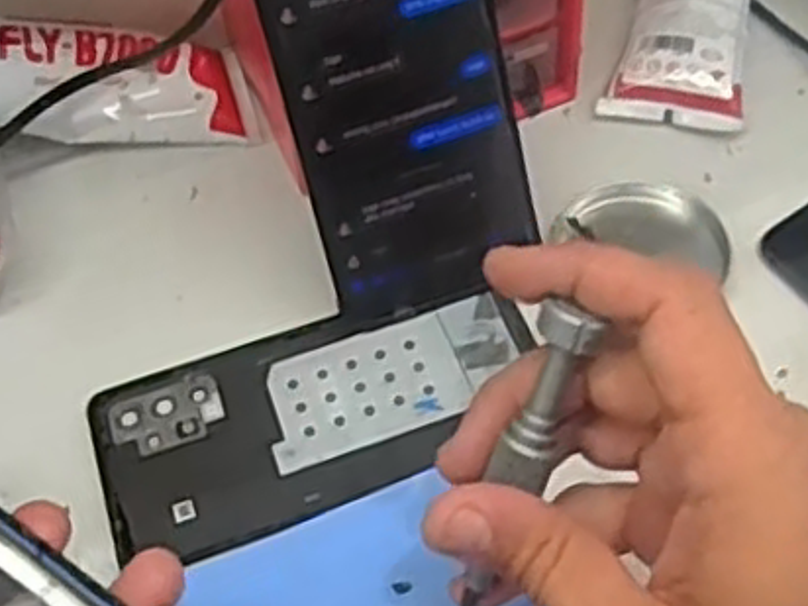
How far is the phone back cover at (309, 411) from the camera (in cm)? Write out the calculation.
Edges: (99, 479), (531, 343)
Actual size ≈ 15.9 cm
Apparent size = √((531 − 99)² + (479 − 343)²) = 453 px
Focal length ≈ 1170 px
Depth = focal length × actual size ÷ apparent size = 1170 × 15.9 ÷ 453 = 41.1 cm
